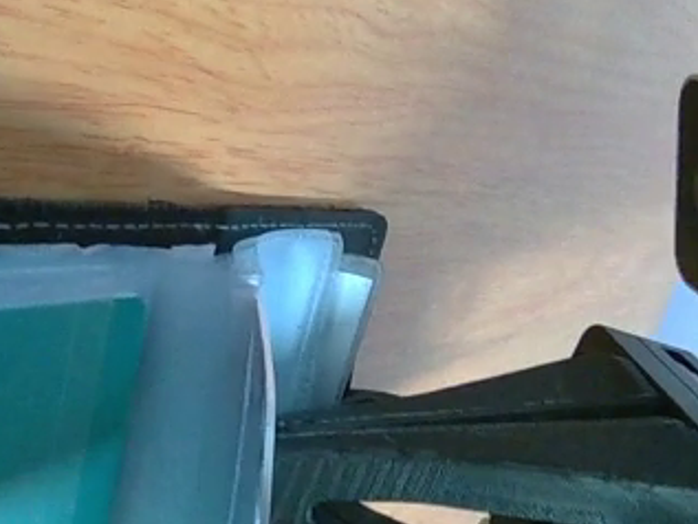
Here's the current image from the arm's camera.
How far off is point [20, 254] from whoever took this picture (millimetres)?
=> Looks like 96 mm.
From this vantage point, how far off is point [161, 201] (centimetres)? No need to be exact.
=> Maybe 12 cm.
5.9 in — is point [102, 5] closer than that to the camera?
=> Yep
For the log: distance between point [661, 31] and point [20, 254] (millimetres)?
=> It comes to 303 mm.
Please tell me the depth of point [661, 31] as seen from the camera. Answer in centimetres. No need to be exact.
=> I'd say 34 cm.
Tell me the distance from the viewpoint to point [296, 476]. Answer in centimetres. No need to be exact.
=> 14 cm from the camera.
